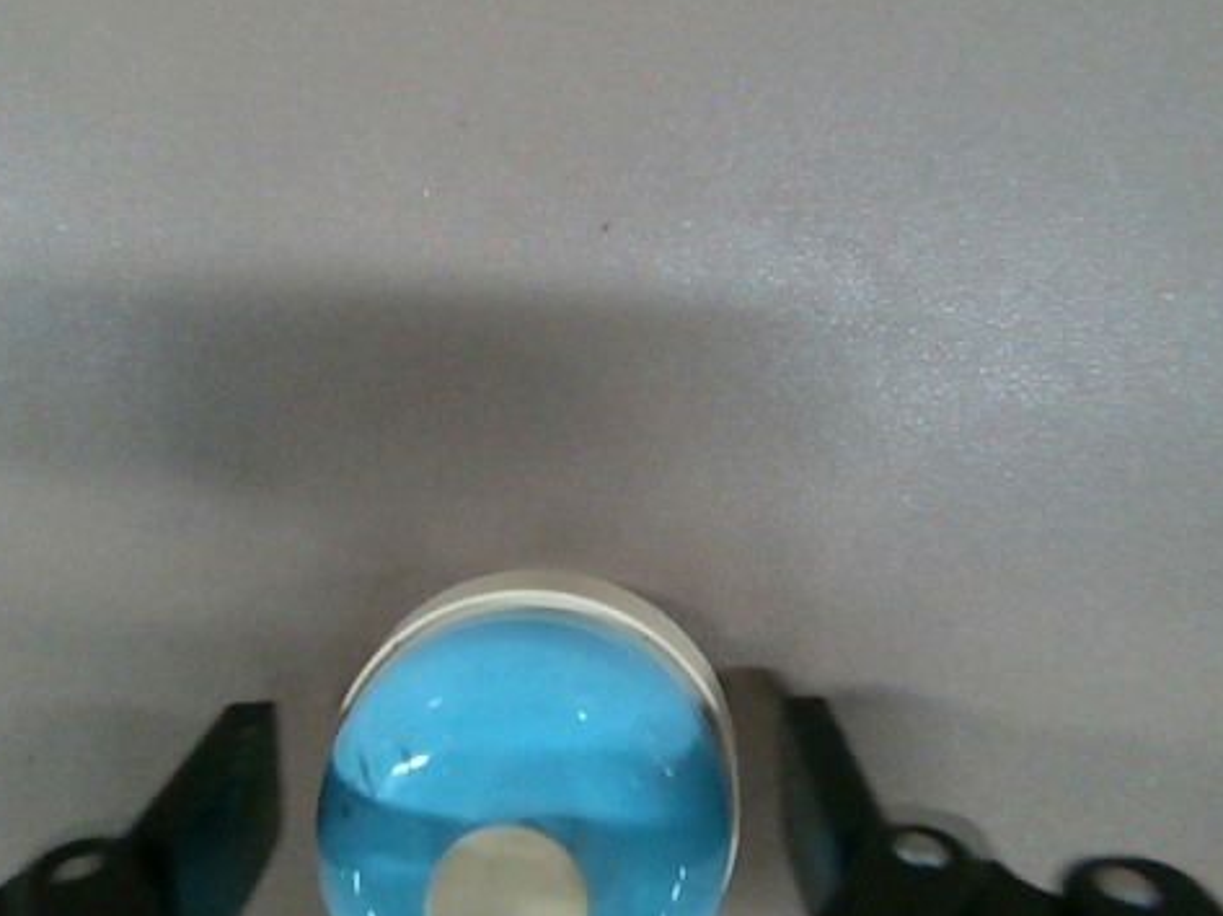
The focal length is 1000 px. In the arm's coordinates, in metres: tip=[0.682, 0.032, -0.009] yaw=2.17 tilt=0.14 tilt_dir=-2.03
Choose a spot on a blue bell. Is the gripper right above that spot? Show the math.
Blue bell: pixel (528, 785)
Going straight down, the gripper lands at: (527, 730)
Error right in the picture ≈ 0.006 m
Error up in the picture ≈ 0.008 m, after correcting for the viewing angle (in raw pixels, the point is below the landing spot)
Picture right, in the arm's axes = (cos(yaw), sin(yaw)) = (cos(2.17), sin(2.17)) = (-0.564, 0.826)
Picture up, in the arm's axes = (-sin(yaw), cos(yaw)) = (-0.826, -0.564)
Move = error right × picture right + error up × picture up = 0.006 × (-0.564, 0.826) + 0.008 × (-0.826, -0.564) = (-0.010, 0.000) m
Goal = tip + move = (0.682, 0.032) + (-0.010, 0.000) = (0.672, 0.032) m
Length of the move = √((-0.010)² + 0.000²) = 0.010 m
Lined up (within 0.02 m)? 0.010 < 0.02, so yes
